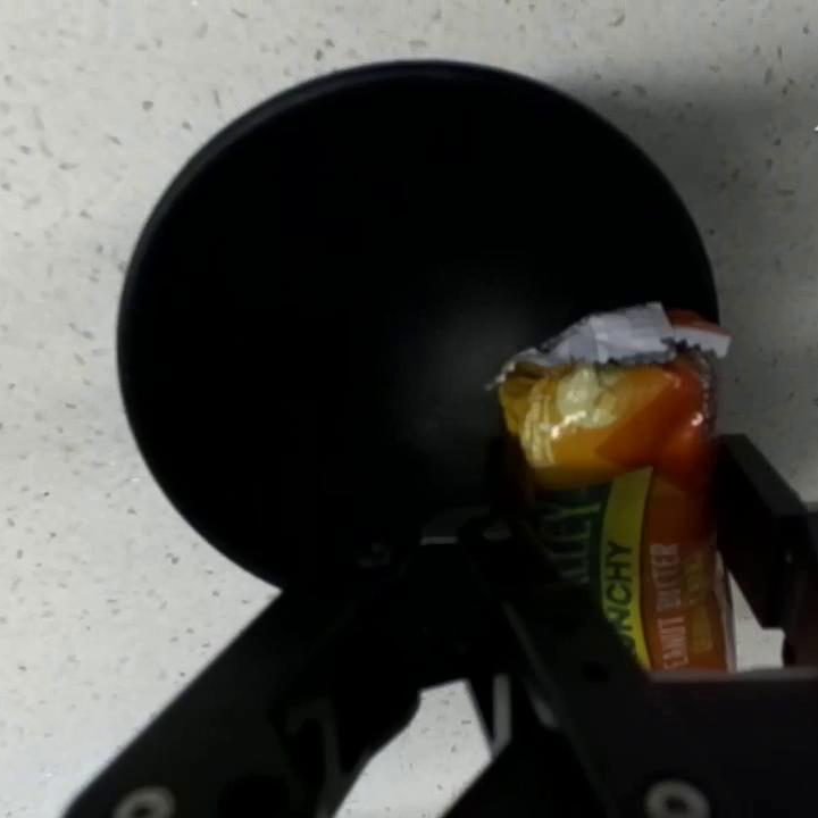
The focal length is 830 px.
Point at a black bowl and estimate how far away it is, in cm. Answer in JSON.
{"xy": [419, 211], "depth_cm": 19.6}
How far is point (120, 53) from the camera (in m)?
0.193
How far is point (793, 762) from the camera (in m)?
0.082
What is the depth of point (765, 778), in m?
0.080
